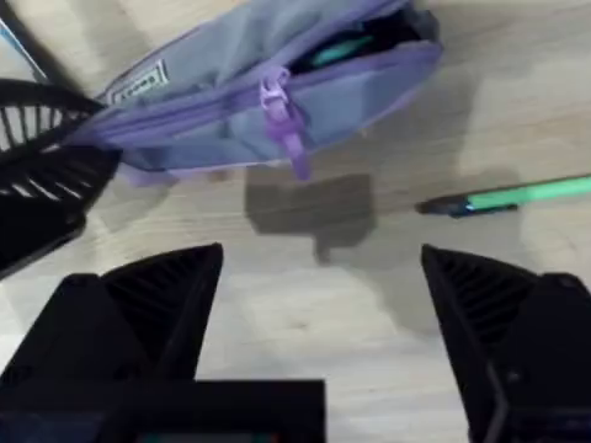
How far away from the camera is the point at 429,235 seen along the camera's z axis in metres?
0.32

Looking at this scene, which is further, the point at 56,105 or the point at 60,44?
the point at 60,44

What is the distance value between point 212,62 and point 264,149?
2.01 inches

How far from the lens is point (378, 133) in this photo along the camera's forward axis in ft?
0.99

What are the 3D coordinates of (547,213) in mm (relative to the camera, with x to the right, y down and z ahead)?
(171, -5, 298)

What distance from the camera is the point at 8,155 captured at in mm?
210

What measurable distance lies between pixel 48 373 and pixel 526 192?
28.2 cm

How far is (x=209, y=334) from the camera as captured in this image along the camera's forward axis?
363mm

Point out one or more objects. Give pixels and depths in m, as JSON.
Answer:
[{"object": "green pen", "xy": [544, 191], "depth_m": 0.288}]

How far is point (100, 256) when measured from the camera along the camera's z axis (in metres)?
0.36

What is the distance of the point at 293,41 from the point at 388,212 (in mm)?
150

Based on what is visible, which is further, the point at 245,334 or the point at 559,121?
the point at 245,334

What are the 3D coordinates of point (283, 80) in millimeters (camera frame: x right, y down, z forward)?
(-5, -63, 202)

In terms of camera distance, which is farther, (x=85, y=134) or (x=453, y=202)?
(x=453, y=202)

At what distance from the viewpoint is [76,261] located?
364mm

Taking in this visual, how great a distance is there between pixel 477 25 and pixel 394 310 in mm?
203

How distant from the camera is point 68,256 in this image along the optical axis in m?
0.36

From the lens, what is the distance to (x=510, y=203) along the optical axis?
29.3 centimetres
